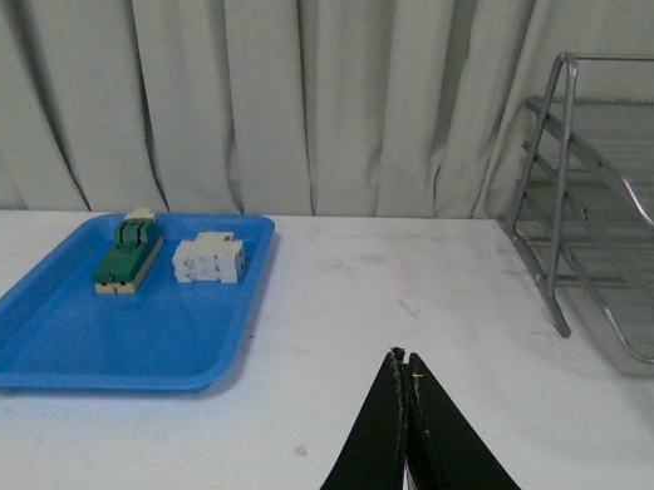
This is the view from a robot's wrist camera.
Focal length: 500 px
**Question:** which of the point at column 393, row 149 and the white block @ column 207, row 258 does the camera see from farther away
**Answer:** the point at column 393, row 149

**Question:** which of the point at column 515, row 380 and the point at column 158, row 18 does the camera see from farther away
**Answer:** the point at column 158, row 18

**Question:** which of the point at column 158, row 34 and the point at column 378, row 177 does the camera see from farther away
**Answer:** the point at column 378, row 177

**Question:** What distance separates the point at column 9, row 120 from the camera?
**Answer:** 0.670 meters

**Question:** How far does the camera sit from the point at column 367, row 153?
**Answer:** 0.684 meters

